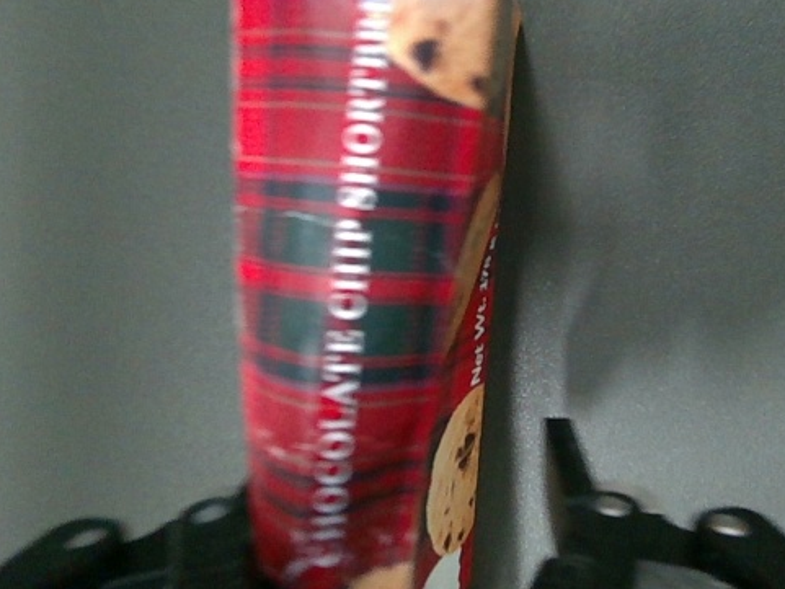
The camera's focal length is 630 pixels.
Q: Relative to the gripper, where exactly is the box at (376, 10): left/right, above/below, ahead/behind? Tell me briefly.
A: To get to the box at (376, 10): 0.1 cm left, 9.5 cm up and 6.3 cm back.
